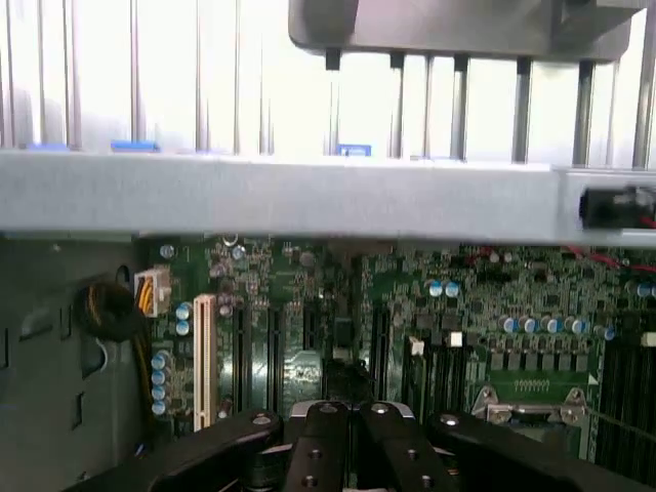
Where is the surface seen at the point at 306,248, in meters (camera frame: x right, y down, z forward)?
(-0.012, -0.001, 0.236)

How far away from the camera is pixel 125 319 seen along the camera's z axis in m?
0.187

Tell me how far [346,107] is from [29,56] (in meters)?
0.191

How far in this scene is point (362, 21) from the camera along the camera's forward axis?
23.9 centimetres

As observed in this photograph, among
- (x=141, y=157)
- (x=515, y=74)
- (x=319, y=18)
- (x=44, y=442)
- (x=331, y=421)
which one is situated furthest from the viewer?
(x=515, y=74)

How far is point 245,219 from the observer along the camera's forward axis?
84 millimetres

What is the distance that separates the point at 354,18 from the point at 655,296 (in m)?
0.242

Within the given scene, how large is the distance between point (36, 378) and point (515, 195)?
0.177 metres

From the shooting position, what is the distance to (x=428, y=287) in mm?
238

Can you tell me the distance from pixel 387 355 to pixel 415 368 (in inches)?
0.73

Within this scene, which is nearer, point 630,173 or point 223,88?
point 630,173

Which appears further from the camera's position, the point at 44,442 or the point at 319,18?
the point at 319,18

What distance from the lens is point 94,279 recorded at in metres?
0.191

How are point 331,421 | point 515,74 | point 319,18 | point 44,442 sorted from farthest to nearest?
point 515,74
point 319,18
point 44,442
point 331,421

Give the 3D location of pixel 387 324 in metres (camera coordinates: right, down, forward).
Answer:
(0.036, 0.043, 0.237)

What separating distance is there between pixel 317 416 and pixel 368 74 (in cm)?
20.9

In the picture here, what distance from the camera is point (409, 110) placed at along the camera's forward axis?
0.250 meters

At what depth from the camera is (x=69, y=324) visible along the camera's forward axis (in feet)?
0.565

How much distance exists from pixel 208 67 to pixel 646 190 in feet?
0.759

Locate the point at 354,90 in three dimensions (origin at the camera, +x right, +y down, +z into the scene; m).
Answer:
(0.017, -0.098, 0.247)

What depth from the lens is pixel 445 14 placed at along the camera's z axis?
0.789ft

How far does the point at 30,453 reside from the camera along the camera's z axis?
15.1cm

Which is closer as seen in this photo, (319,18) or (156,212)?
(156,212)
